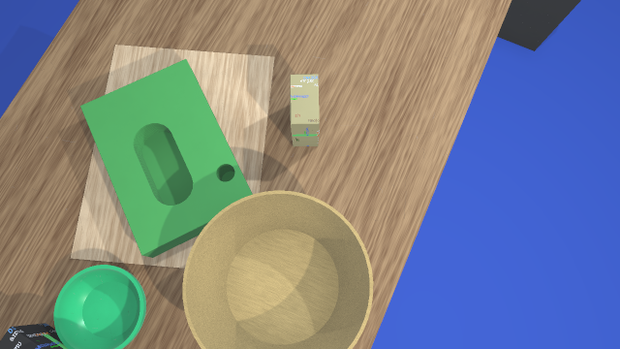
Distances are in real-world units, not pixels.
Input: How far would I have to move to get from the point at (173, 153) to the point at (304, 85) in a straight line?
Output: 7.9 inches
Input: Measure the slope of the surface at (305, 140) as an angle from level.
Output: 90 deg
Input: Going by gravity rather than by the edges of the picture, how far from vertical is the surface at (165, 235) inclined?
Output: 90 deg
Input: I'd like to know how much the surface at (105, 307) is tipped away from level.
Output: 0 deg
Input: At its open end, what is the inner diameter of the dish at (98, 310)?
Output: 3.8 inches
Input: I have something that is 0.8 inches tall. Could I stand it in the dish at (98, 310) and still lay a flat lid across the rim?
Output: yes
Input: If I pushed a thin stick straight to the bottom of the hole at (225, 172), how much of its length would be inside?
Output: 1.4 inches
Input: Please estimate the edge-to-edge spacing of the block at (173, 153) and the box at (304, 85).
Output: 3.0 inches
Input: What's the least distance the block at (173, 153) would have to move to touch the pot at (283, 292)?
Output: 0.7 inches
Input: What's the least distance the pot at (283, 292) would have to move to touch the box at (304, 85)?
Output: 3.2 inches
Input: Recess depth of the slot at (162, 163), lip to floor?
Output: 1.3 inches
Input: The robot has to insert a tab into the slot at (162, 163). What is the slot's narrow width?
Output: 2.0 inches
